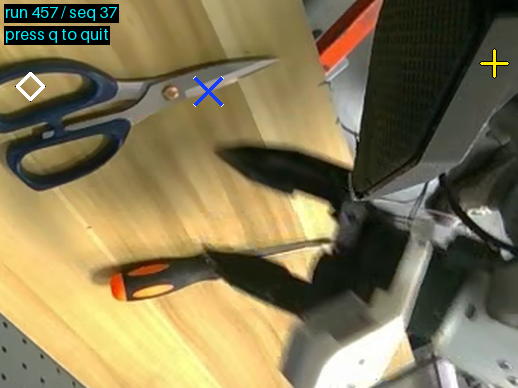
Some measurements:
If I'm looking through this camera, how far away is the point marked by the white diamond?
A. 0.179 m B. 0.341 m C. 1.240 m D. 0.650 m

B

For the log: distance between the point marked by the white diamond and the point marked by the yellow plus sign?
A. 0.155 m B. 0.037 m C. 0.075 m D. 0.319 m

D

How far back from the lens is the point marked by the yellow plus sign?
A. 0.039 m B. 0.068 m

B

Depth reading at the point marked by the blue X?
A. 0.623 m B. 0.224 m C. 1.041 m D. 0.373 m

D

